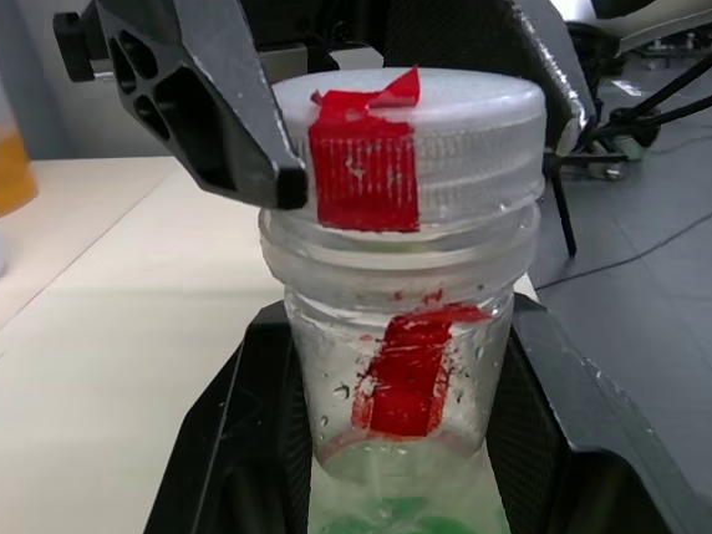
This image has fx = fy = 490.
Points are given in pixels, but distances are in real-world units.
Measure the straight-line distance from the spot at (504, 418) to the spot at (59, 298).
Answer:
40.8 cm
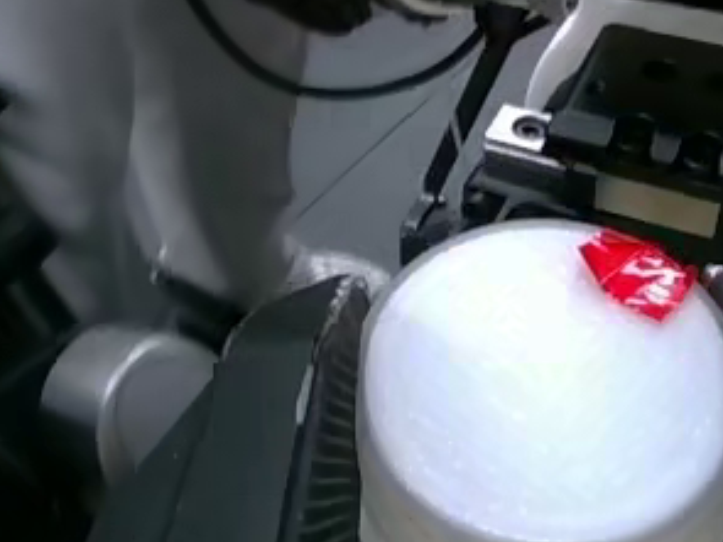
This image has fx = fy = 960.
Measure the straight-line distance from the spot at (234, 403) to the spot at (270, 347).
Answer:
0.9 cm
